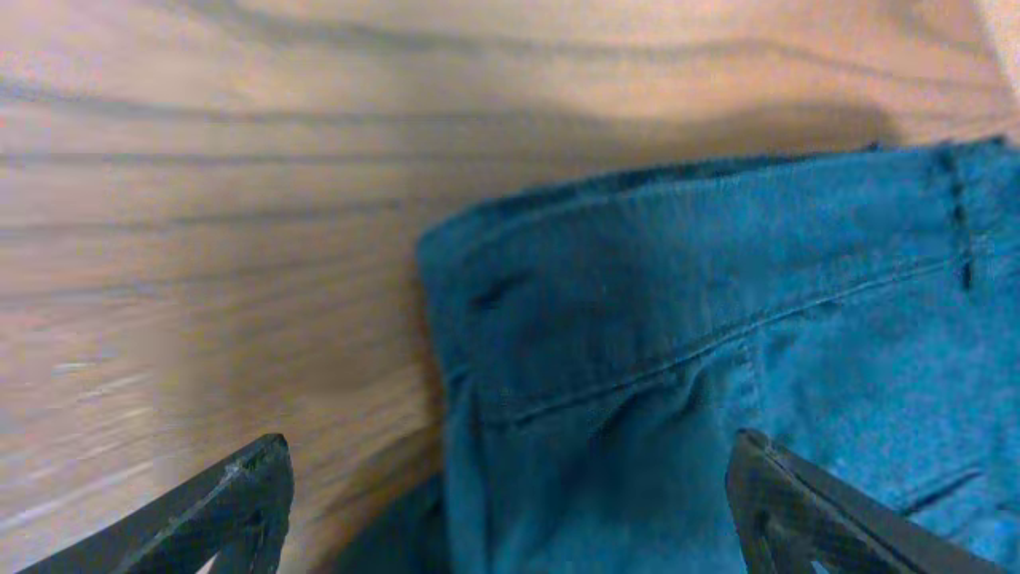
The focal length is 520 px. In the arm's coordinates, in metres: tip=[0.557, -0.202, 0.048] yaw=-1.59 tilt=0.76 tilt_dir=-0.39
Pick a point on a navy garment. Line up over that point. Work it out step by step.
Navy garment: pixel (643, 292)
Going straight down, the gripper lands at: (450, 460)
Error right in the image ≈ 0.055 m
Error up in the image ≈ 0.048 m
Image right, in the arm's axes = (cos(yaw), sin(yaw)) = (cos(-1.59), sin(-1.59)) = (-0.019, -1.000)
Image up, in the arm's axes = (-sin(yaw), cos(yaw)) = (1.000, -0.019)
Move = error right * image right + error up * image up = 0.055 * (-0.019, -1.000) + 0.048 * (1.000, -0.019) = (0.047, -0.056) m
Goal = tip + move = (0.557, -0.202) + (0.047, -0.056) = (0.604, -0.258) m
Distance to move = sqrt(0.047^2 + (-0.056)^2) = 0.073 m
Lined up before the move (within 0.02 m)? 0.073 >= 0.02, so no
